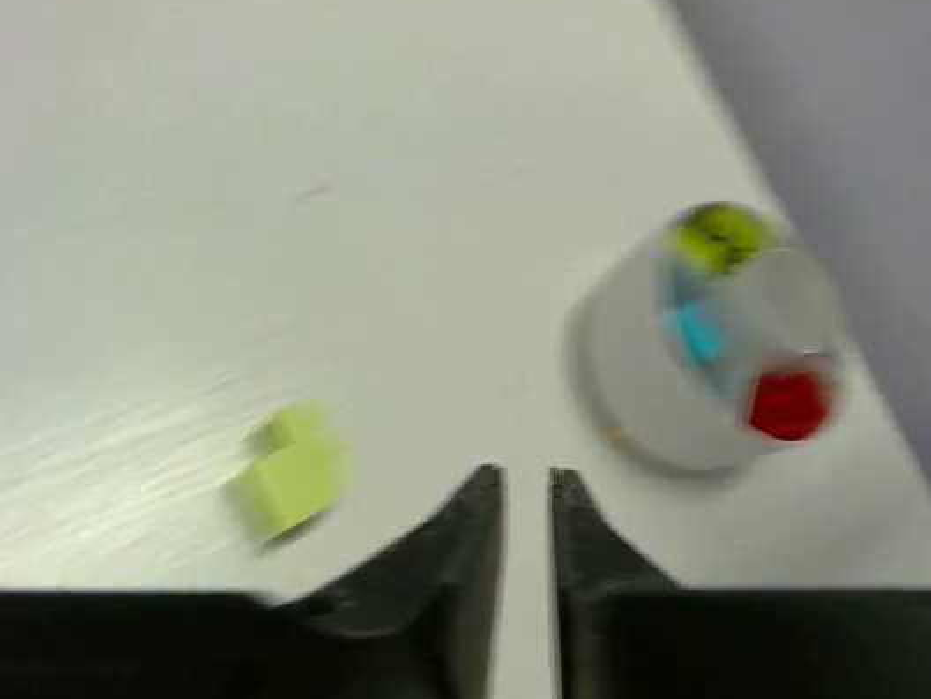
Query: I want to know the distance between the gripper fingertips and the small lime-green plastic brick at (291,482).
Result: Something like 0.175m.
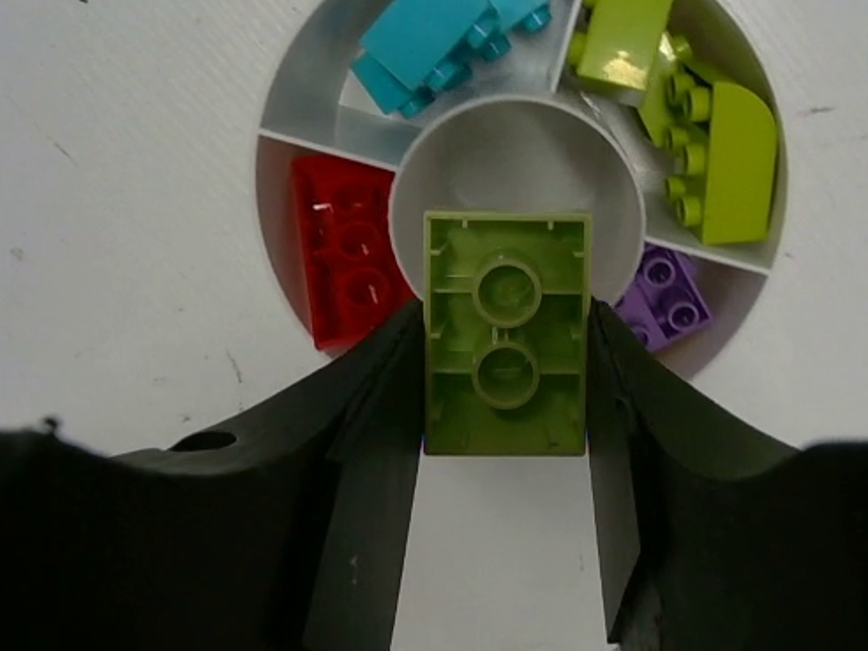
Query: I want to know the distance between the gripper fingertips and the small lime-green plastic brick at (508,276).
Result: Something like 0.015m.
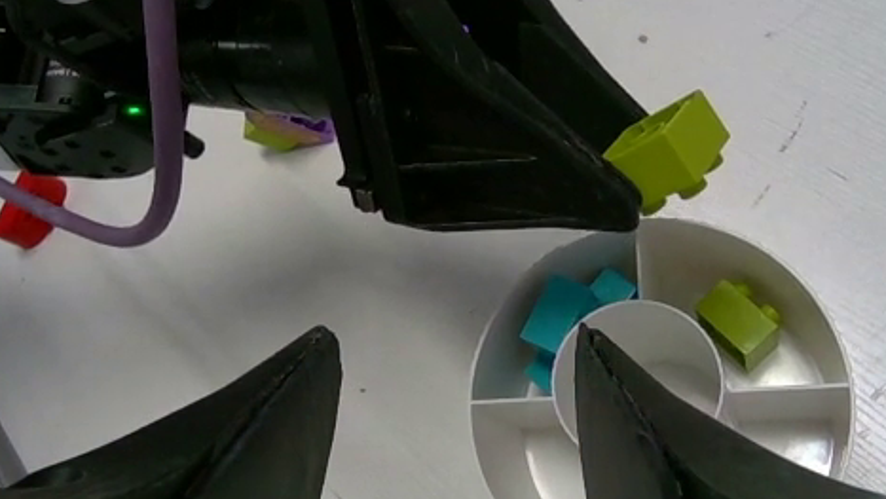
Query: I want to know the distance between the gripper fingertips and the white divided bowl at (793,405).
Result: Something like 0.180m.
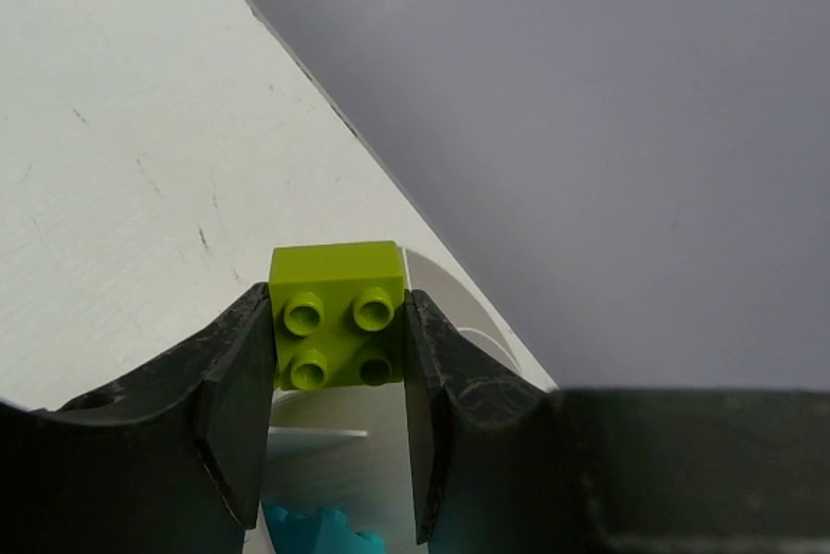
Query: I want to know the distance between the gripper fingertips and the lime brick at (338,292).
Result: Something like 0.017m.
